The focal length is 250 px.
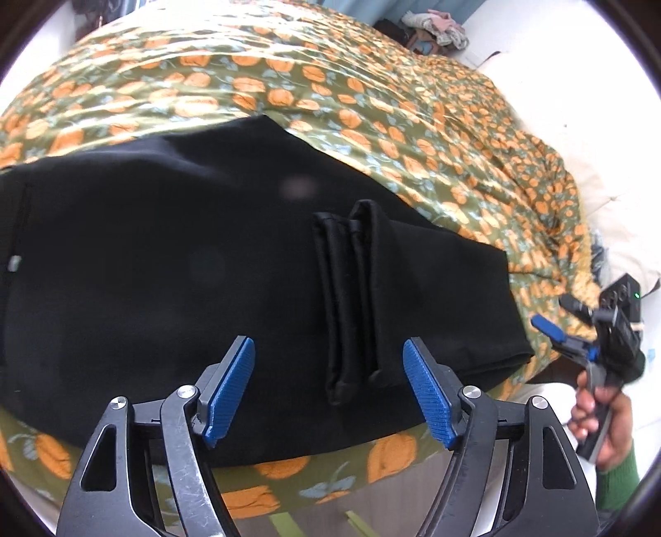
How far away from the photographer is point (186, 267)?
0.428 ft

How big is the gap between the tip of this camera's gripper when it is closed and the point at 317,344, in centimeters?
2.2

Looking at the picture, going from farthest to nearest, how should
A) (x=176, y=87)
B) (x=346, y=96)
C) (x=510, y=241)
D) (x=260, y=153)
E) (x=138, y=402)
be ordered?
(x=510, y=241)
(x=346, y=96)
(x=176, y=87)
(x=260, y=153)
(x=138, y=402)

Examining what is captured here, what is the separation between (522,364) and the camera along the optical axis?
237 millimetres

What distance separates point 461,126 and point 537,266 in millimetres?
450

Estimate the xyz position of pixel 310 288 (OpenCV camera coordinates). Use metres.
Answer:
(-0.010, 0.009, 0.164)

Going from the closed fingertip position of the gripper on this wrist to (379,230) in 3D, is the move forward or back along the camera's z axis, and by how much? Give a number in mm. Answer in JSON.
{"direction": "forward", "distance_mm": 39}

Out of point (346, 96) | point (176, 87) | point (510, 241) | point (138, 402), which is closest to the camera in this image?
point (138, 402)

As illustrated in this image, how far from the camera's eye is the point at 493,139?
697mm

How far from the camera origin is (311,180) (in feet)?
0.64

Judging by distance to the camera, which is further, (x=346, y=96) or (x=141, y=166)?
(x=346, y=96)

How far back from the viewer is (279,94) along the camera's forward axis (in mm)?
271

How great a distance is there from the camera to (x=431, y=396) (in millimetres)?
77

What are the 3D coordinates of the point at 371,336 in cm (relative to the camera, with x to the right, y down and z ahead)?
(2.6, 3.7, 14.7)

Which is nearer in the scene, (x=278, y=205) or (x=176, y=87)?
(x=278, y=205)

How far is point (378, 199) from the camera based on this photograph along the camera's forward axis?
0.22 m

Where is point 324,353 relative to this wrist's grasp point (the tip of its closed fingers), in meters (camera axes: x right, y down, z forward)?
(-0.001, 0.014, 0.020)

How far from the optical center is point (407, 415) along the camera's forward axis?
0.525 feet

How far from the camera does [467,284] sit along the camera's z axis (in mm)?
234

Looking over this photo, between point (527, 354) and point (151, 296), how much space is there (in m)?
0.38

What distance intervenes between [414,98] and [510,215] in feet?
1.24

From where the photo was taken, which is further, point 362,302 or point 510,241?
point 510,241

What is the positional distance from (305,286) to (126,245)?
0.383 ft

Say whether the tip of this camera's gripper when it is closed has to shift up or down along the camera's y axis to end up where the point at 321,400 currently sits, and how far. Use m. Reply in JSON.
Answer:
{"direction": "down", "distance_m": 0.040}

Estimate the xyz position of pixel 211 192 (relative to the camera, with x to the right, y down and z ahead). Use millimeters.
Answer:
(-78, -55, 154)

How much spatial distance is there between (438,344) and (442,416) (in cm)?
12.3

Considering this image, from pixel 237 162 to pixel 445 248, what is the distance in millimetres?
200
